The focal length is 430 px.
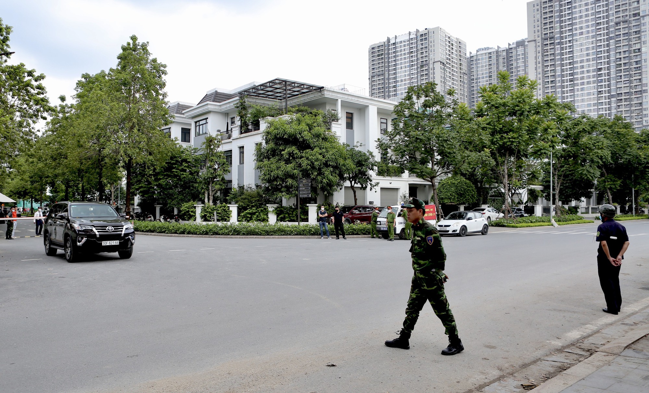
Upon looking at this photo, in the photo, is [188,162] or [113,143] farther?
[188,162]

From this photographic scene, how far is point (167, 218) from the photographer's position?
38625 mm

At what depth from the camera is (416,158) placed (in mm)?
29578

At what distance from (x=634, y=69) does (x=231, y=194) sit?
7822cm

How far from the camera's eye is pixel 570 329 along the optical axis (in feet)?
19.1

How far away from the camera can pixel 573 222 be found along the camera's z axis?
127ft

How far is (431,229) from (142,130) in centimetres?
2719

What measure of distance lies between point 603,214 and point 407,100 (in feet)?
77.4

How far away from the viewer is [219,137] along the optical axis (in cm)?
4038

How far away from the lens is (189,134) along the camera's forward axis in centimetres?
4656

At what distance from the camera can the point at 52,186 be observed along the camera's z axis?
51.3 meters

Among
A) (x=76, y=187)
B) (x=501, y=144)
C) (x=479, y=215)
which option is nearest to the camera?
(x=479, y=215)

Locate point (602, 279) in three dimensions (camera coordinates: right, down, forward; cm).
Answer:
(438, 130, 675)

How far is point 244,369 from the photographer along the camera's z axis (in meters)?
4.27

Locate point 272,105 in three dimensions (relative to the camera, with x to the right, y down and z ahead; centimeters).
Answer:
(-446, -783, 3688)

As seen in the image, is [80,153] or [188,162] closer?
[80,153]

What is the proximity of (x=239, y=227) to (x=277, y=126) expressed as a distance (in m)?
8.86

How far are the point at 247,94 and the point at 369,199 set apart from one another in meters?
13.9

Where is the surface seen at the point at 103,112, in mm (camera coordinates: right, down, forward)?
(-14205, -5357, 27484)

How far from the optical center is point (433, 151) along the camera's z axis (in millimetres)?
28469

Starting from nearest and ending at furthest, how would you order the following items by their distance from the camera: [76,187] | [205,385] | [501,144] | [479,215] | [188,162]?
[205,385] → [479,215] → [501,144] → [188,162] → [76,187]

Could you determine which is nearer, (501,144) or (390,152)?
(501,144)

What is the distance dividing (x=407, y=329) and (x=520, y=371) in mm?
1188
